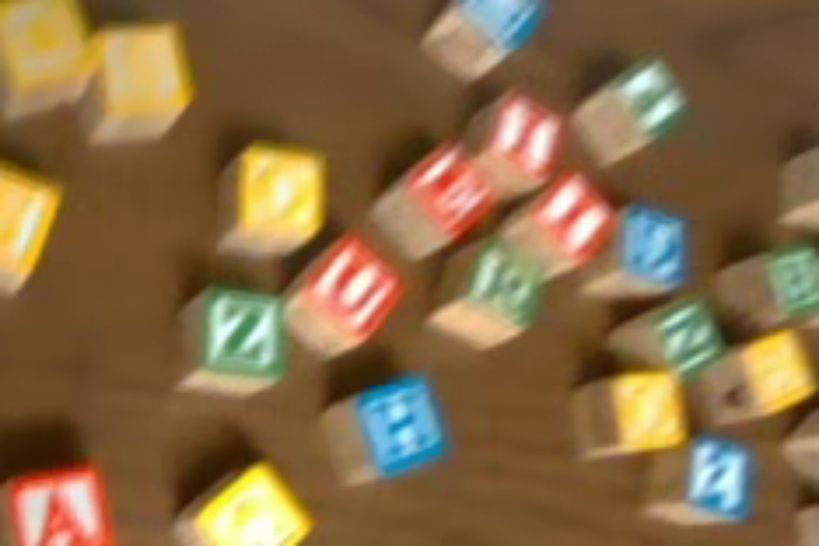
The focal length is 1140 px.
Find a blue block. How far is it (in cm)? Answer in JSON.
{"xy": [404, 425], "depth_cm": 41.5}
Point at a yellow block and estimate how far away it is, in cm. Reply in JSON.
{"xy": [253, 523], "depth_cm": 38.4}
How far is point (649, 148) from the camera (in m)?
0.529
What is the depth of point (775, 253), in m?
0.512
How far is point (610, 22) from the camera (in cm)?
53.6
